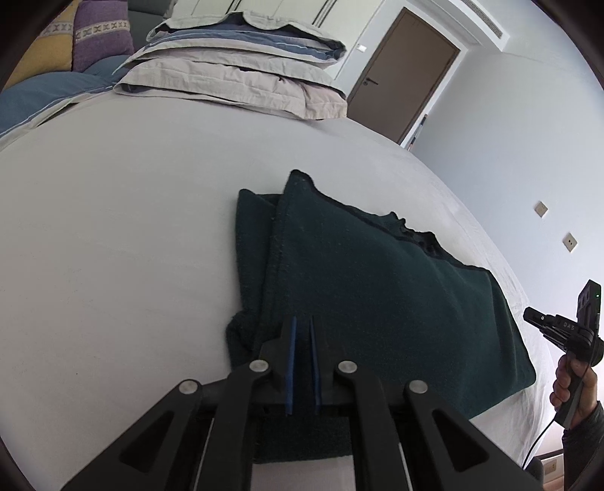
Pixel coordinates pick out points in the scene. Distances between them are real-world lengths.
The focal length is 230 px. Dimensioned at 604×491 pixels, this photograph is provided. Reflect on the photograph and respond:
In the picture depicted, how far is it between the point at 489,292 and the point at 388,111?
120.56 inches

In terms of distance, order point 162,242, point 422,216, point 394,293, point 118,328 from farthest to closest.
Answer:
point 422,216
point 394,293
point 162,242
point 118,328

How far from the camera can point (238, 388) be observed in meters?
0.065

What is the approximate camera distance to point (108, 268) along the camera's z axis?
0.128 metres

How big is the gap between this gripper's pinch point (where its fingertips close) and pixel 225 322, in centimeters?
5.6

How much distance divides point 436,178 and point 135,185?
1278 mm

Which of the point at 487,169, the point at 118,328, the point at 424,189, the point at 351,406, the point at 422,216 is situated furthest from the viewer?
the point at 487,169

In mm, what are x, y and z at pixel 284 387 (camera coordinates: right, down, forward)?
(-6, 43, 70)

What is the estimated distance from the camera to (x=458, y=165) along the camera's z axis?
1752 millimetres

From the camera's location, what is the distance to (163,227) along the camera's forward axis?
0.176 m

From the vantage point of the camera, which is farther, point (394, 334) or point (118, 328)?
point (394, 334)

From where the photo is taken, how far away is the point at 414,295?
8.59 inches

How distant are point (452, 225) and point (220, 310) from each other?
2.094 ft

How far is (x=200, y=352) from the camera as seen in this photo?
0.128 metres

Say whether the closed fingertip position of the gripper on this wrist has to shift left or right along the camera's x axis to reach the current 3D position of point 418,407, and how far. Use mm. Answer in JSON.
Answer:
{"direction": "right", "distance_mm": 37}

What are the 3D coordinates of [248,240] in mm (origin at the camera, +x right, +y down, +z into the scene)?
(-44, -18, 191)

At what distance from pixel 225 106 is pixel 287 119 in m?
0.186

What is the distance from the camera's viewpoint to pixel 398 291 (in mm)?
212

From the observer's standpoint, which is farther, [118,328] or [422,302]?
[422,302]

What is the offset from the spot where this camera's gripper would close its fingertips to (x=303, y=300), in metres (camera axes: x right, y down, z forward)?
(0.001, -0.006, 0.036)

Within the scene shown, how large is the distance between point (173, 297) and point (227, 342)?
4.9cm

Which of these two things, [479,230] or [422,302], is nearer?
[422,302]

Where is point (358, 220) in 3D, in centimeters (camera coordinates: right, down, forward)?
(7.0, -5.0, 27.6)

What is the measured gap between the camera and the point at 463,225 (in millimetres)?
621

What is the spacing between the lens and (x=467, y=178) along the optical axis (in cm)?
161.7

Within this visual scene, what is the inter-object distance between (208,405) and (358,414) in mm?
48

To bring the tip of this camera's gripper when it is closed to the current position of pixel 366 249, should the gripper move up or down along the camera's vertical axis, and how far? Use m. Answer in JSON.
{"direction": "up", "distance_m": 0.047}
